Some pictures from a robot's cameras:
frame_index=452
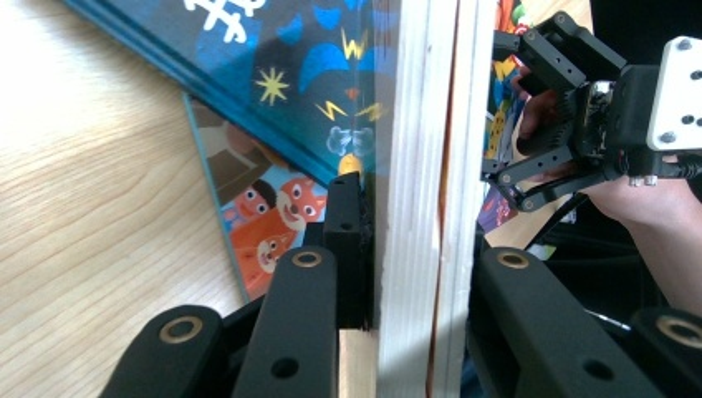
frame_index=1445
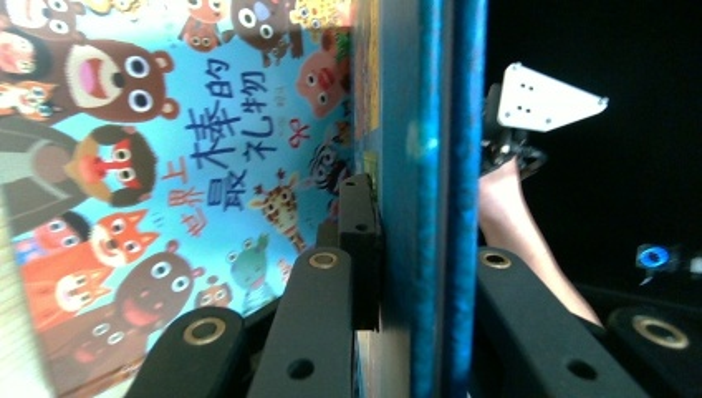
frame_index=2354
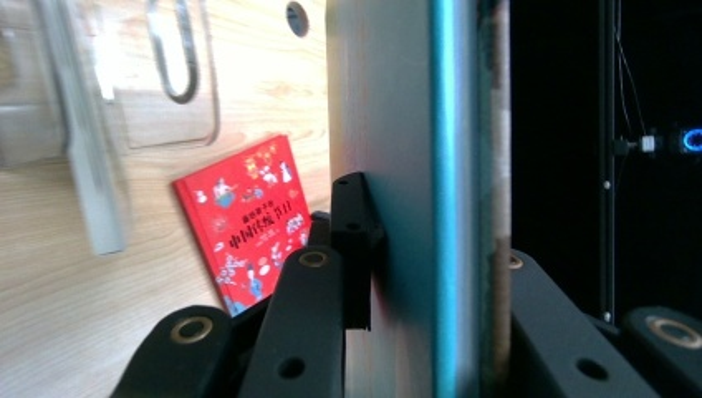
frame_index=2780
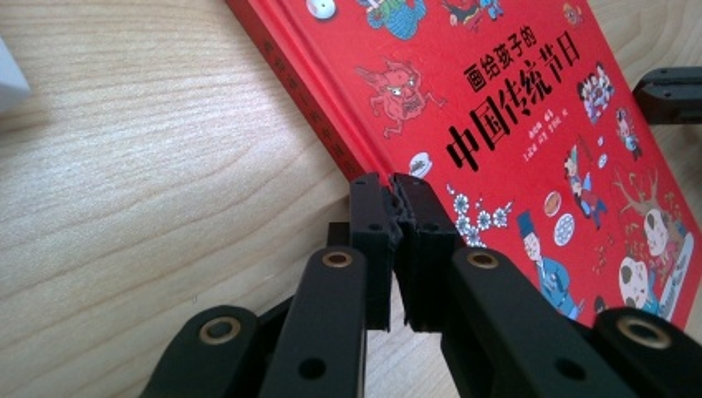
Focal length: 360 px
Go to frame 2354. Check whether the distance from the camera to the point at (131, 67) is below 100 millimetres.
No.
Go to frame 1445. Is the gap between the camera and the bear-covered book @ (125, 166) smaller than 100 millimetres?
No.
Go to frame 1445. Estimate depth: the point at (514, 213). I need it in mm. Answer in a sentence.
That's 371 millimetres.
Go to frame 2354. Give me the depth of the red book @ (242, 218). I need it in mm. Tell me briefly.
Somewhere near 428 millimetres.
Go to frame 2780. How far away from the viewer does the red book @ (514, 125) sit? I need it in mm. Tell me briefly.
136 millimetres, roughly.
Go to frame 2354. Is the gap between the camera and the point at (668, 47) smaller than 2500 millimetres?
Yes.
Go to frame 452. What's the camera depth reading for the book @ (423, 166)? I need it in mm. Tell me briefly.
65 millimetres from the camera.
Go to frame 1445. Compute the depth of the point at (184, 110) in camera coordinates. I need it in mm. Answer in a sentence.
I'd say 219 millimetres.
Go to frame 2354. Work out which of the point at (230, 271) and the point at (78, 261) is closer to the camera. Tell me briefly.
Should be the point at (78, 261).
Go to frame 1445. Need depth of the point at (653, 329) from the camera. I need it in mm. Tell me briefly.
Around 60 millimetres.
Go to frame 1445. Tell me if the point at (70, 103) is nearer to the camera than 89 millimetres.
No.
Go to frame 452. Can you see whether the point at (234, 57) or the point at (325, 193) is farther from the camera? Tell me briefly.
The point at (325, 193), by depth.
